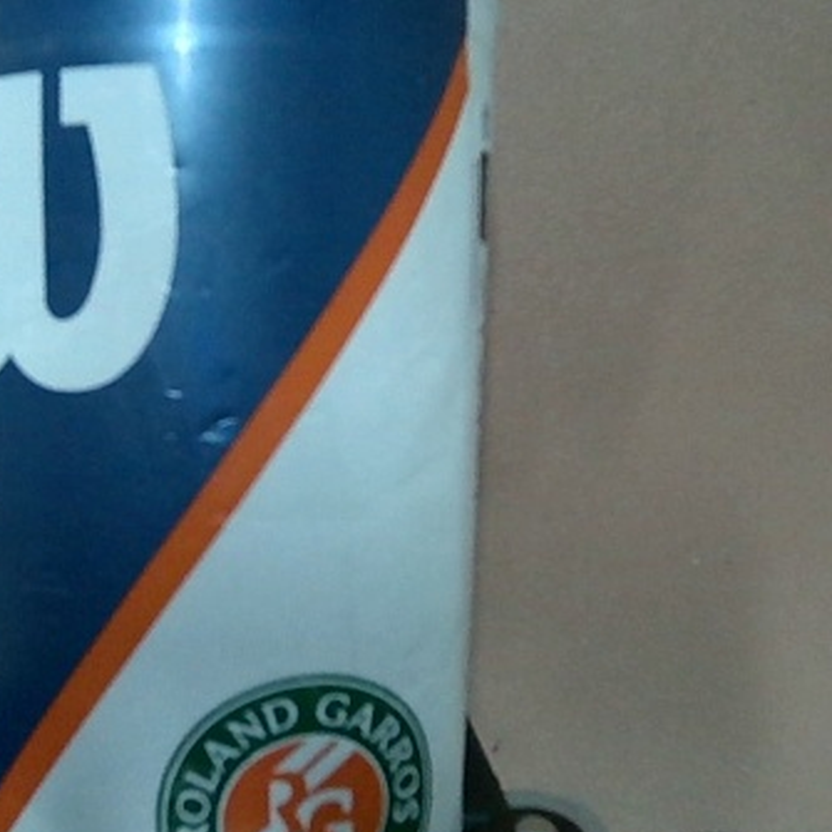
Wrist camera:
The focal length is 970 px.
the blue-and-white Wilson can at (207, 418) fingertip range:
95 millimeters
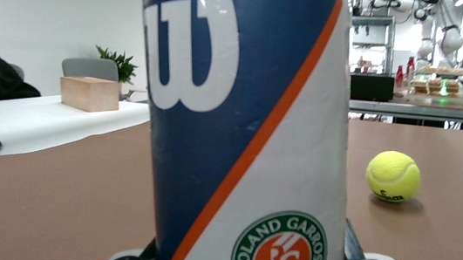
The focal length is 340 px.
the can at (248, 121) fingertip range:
97 millimeters
